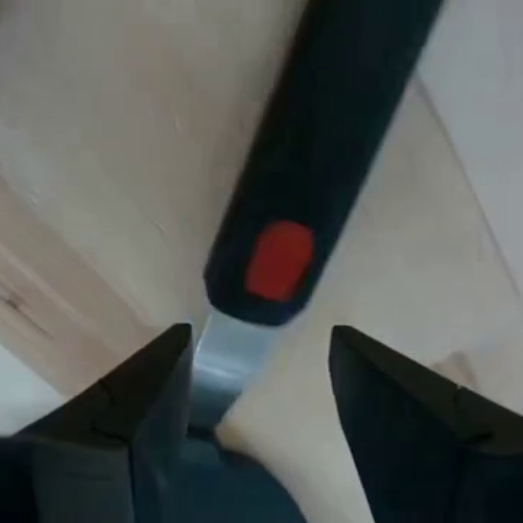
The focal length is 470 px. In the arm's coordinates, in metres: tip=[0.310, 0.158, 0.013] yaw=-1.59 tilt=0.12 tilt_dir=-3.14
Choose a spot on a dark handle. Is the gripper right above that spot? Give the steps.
Dark handle: pixel (361, 37)
Spot straight below the gripper: (262, 332)
Error right in the picture: about 0.016 m
Error up in the picture: about 0.064 m
Picture right, in the arm's axes = (cos(yaw), sin(yaw)) = (cos(-1.59), sin(-1.59)) = (-0.019, -1.000)
Picture up, in the arm's axes = (-sin(yaw), cos(yaw)) = (1.000, -0.019)
Move = error right * picture right + error up * picture up = 0.016 * (-0.019, -1.000) + 0.064 * (1.000, -0.019) = (0.064, -0.017) m
Target = tip + move = (0.310, 0.158) + (0.064, -0.017) = (0.374, 0.141) m
Distance to move = sqrt(0.064^2 + (-0.017)^2) = 0.066 m
Lined up (within 0.02 m)? 0.066 >= 0.02, so no
